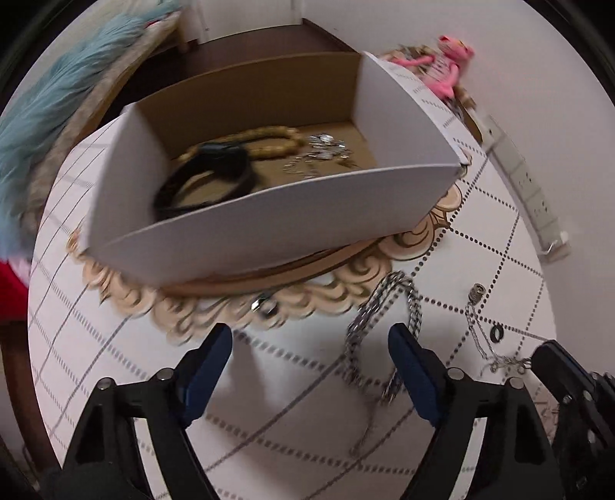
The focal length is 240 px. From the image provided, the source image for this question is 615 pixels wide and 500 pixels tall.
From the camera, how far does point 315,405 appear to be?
4.57 inches

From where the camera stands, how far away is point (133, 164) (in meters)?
0.113

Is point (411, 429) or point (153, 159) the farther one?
point (153, 159)

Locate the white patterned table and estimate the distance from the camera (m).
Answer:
(307,403), 0.116 m

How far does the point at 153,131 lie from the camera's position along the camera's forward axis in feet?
0.446

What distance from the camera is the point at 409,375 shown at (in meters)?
0.084

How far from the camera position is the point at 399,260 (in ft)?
0.474

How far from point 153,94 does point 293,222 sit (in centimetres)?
14.6

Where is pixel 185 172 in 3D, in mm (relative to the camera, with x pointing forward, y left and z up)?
(145, 89, 64)

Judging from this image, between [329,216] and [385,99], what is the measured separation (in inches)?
3.90

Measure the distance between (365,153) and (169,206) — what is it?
0.157 meters

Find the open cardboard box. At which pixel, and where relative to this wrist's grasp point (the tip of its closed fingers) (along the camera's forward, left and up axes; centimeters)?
(246, 230), offset (-3.5, 2.6, 4.7)

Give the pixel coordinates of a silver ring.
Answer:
(263,305)

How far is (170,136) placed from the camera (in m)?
0.148

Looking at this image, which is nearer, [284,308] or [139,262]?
[139,262]

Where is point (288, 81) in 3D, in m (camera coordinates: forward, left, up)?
(0.137, 0.015, 0.132)

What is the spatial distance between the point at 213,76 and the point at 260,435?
0.232 m

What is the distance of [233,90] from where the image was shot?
0.432 ft

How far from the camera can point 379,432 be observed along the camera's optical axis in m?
0.109

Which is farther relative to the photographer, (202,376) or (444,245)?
(444,245)

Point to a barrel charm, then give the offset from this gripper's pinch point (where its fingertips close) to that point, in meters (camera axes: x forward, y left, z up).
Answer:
(479, 289), offset (0.000, -0.117, 0.016)
